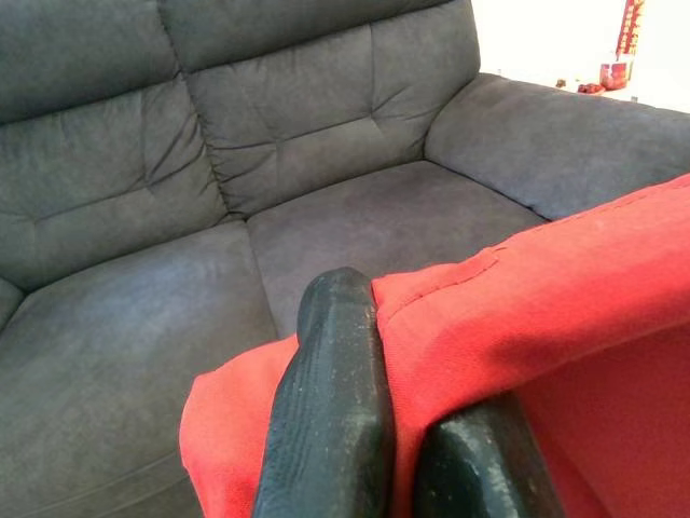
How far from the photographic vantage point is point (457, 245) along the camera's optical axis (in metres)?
0.65

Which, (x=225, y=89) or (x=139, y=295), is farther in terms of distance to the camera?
(x=225, y=89)

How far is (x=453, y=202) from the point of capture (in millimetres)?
755

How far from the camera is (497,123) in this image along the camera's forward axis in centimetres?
82.6

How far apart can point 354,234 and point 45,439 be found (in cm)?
48.9

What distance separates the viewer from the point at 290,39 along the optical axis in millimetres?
884

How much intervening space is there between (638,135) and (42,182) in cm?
101.6

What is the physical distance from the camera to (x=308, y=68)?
0.90 meters

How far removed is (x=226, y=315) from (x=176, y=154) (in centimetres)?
42.6

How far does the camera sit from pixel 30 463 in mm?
500

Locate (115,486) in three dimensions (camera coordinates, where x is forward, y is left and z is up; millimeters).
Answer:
(511, 273, -270)

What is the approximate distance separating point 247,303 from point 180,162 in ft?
1.33

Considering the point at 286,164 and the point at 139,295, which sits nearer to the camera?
the point at 139,295

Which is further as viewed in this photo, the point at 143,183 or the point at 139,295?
the point at 143,183

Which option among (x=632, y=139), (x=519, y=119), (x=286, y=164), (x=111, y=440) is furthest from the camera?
(x=286, y=164)

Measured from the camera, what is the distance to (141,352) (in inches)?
22.87

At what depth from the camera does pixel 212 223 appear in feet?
3.00

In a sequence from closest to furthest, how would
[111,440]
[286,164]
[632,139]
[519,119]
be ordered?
[111,440], [632,139], [519,119], [286,164]

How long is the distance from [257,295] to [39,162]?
531 mm

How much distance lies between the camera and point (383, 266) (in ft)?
2.10

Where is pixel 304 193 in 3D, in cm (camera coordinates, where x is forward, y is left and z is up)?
(93.1, 9.3, 13.2)

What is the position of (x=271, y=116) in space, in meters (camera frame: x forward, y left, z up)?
(0.898, 0.158, 0.287)

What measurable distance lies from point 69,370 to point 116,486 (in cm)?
16.8
